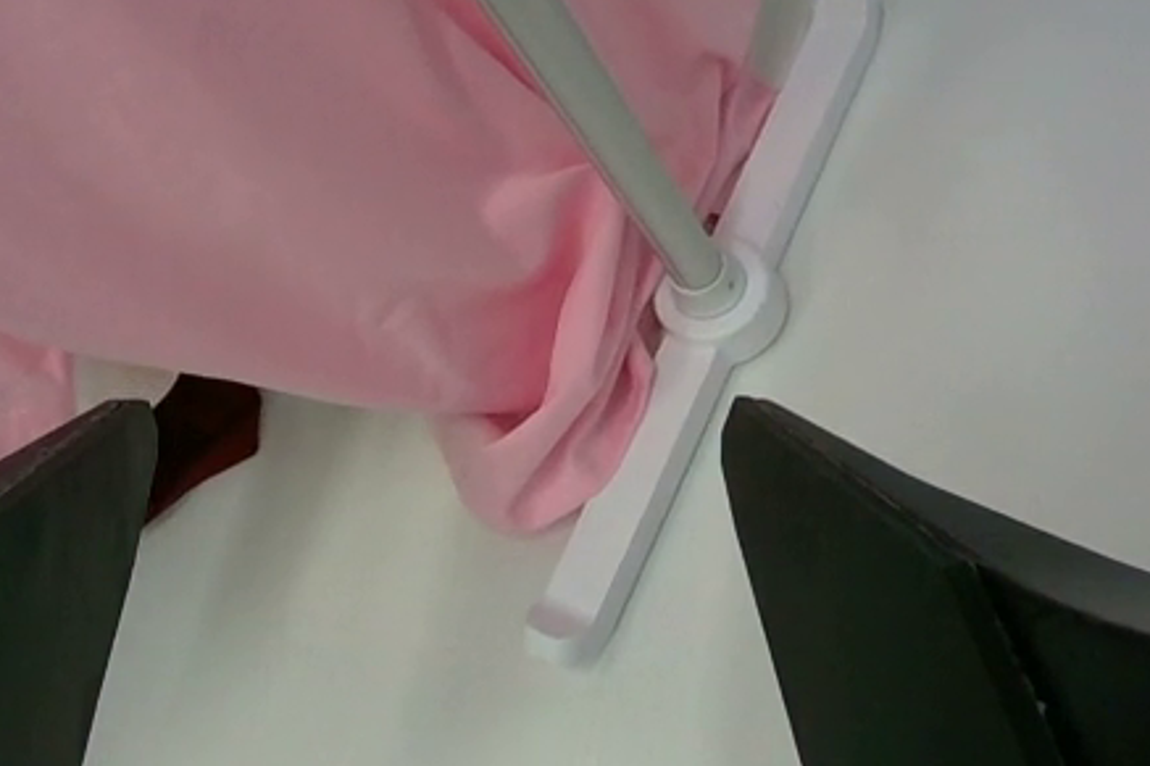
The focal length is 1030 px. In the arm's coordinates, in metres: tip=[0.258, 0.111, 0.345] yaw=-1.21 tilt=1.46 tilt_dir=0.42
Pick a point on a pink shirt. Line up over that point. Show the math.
Pink shirt: at (122, 30)
Where the gripper would land: (852, 742)
Gap right in the image ~ -0.124 m
Gap up in the image ~ 0.169 m
Image right, in the arm's axes = (cos(yaw), sin(yaw)) = (cos(-1.21), sin(-1.21)) = (0.353, -0.936)
Image up, in the arm's axes = (-sin(yaw), cos(yaw)) = (0.936, 0.353)
Move = gap right * image right + gap up * image up = -0.124 * (0.353, -0.936) + 0.169 * (0.936, 0.353) = (0.114, 0.176) m
Target = tip + move = (0.258, 0.111) + (0.114, 0.176) = (0.372, 0.287) m
Length of the move = sqrt(0.114**2 + 0.176**2) = 0.210 m
Lined up before the move (within 0.02 m)? 0.210 >= 0.02, so no
